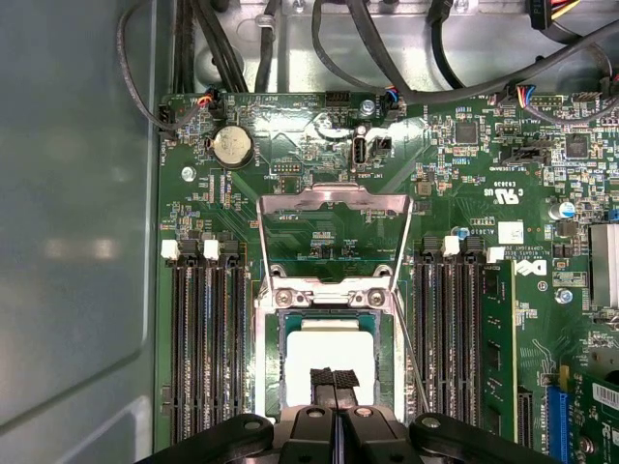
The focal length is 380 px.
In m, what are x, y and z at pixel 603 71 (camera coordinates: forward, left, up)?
(0.200, -0.155, 0.088)

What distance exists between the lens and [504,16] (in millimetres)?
218

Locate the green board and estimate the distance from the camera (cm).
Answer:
(464, 193), 19.9 cm

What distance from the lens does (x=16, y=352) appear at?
0.360 feet

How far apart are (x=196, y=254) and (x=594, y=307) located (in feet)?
0.668

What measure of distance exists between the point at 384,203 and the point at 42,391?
134 millimetres

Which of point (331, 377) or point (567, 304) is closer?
point (331, 377)

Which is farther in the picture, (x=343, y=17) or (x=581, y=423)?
(x=343, y=17)

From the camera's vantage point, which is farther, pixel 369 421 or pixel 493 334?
pixel 493 334

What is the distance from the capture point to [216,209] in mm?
201

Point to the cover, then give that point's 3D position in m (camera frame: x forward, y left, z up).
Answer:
[332, 195], at (0.146, -0.009, 0.016)

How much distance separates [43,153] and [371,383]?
0.541 feet

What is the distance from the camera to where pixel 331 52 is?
0.720 ft

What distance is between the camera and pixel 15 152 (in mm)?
109

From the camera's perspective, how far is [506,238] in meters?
0.198

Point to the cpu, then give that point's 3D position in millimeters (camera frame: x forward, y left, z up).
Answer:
(329, 359), at (187, -10, -60)

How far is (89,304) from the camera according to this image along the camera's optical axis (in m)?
0.146

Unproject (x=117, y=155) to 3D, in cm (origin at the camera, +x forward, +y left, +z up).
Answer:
(16.7, 8.4, 3.6)

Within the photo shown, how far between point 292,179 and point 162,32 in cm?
10.8

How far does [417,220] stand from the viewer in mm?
199
